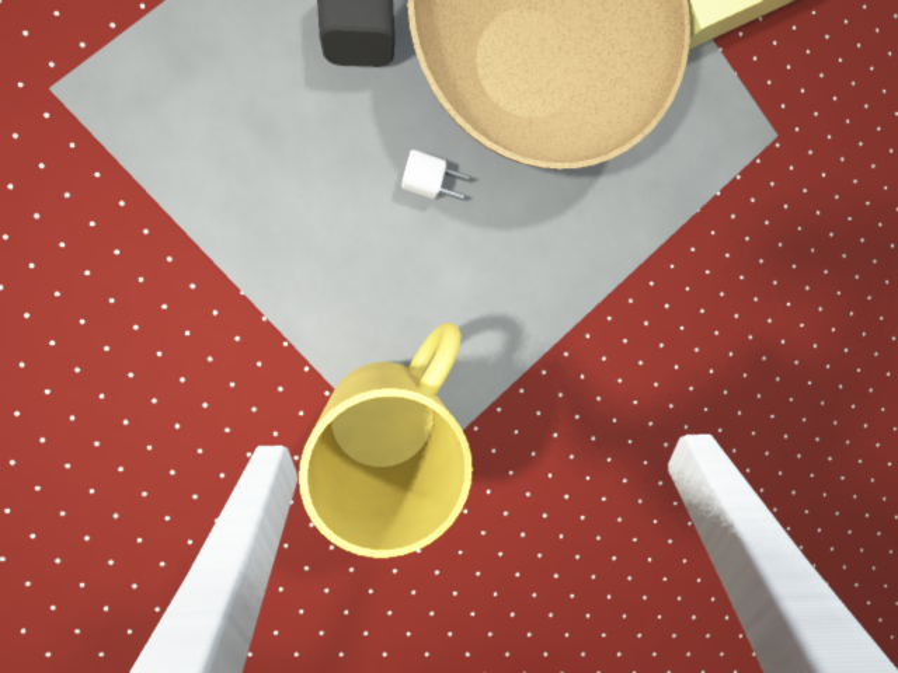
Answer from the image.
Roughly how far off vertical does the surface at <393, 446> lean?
90 deg.
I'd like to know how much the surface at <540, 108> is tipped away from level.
1 deg.
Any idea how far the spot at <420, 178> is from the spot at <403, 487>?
19 centimeters.
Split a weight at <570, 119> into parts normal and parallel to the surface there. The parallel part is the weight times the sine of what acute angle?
36 deg.
